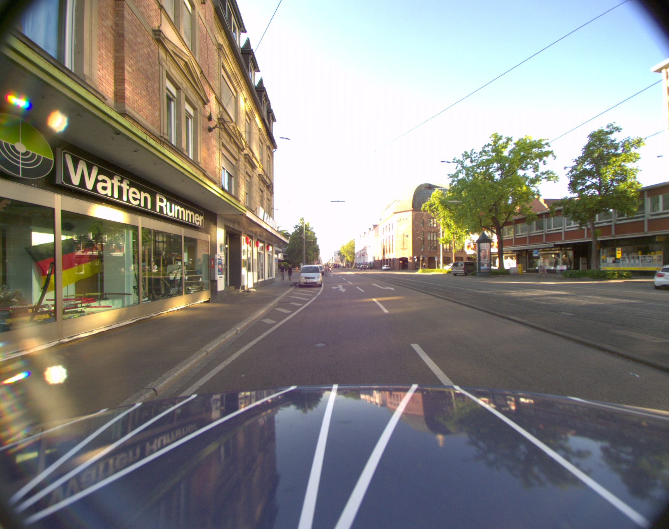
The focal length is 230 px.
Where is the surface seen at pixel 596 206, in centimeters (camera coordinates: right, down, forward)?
(2332, -544, 2099)

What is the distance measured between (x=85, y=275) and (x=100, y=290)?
1.55 ft

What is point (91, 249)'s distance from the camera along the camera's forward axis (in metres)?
5.52

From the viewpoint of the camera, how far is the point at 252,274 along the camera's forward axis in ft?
44.7

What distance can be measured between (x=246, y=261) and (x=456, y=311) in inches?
438

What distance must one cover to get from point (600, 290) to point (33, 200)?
76.9 ft

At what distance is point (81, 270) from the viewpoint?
525 cm

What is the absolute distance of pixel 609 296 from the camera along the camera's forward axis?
11.3m

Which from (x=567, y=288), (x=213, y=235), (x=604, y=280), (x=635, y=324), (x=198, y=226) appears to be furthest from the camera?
(x=604, y=280)

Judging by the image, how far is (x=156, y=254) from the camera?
30.8ft

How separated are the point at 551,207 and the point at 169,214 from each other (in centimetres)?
3259

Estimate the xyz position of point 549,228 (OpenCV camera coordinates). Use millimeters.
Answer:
(26815, -4773, 29430)

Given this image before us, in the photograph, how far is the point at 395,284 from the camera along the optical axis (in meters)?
17.6

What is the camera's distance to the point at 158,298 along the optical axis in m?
7.67

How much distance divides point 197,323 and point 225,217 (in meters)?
4.96

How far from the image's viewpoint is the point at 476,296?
10.6 m

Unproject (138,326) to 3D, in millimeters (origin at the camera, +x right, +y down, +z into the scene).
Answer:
(-4870, 1450, 5791)

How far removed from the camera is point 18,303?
170 inches

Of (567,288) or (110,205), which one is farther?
(567,288)

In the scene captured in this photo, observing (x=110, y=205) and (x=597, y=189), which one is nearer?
(x=110, y=205)

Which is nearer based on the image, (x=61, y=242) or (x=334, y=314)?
(x=61, y=242)

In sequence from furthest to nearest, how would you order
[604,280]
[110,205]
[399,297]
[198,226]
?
1. [604,280]
2. [399,297]
3. [198,226]
4. [110,205]

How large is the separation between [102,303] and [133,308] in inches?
23.2
